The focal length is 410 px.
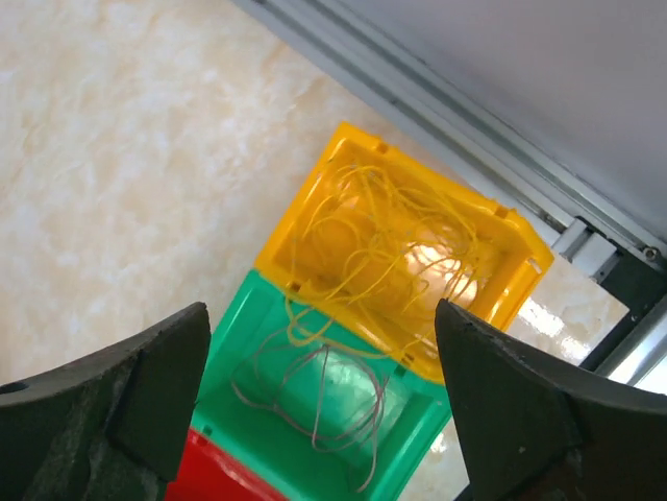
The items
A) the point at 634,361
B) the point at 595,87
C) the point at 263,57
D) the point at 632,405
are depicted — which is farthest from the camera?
the point at 263,57

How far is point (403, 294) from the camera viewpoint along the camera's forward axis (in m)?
0.341

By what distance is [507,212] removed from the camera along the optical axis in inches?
10.24

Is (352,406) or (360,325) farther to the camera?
(352,406)

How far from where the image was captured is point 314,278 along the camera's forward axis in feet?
1.078

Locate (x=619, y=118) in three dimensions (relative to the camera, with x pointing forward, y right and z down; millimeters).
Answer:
(271, 192, -91)

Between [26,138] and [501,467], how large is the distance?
0.508 metres

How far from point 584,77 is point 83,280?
1.484ft

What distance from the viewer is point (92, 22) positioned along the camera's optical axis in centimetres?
40.8

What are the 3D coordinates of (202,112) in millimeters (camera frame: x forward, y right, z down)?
(384, -123, -134)

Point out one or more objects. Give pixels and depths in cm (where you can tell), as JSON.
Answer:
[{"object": "yellow bin", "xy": [287, 224], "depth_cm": 28.3}, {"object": "pale grey wire", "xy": [323, 397]}, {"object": "green bin", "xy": [235, 334], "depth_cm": 30.7}]

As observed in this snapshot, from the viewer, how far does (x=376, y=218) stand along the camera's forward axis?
13.60 inches

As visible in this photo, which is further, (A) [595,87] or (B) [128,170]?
(B) [128,170]

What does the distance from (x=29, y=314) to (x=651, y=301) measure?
0.572 metres

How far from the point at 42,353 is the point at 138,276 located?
0.131 meters

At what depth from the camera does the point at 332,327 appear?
279 millimetres

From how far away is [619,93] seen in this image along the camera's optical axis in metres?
0.252

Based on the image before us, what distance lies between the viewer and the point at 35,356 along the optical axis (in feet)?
1.326
